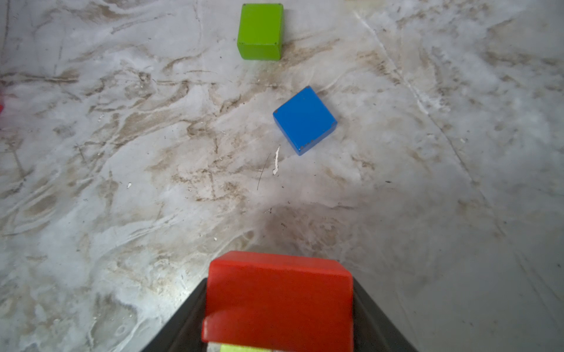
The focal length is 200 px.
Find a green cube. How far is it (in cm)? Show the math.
Position in the image: (261, 26)
Endpoints: (238, 31), (282, 32)
Apparent size = sqrt((282 - 238)^2 + (32 - 31)^2) = 44 px
Physical size ≈ 3.1 cm
Depth = focal length * physical size / apparent size = 200 * 3.1 / 44 = 14.1 cm
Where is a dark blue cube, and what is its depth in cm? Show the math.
Position in the image: (306, 122)
Endpoints: (288, 100), (319, 141)
Apparent size = sqrt((319 - 288)^2 + (141 - 100)^2) = 51 px
Physical size ≈ 3.2 cm
Depth = focal length * physical size / apparent size = 200 * 3.2 / 51 = 12.5 cm
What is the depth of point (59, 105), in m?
0.163
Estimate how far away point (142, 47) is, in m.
0.162
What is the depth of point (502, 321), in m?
0.111
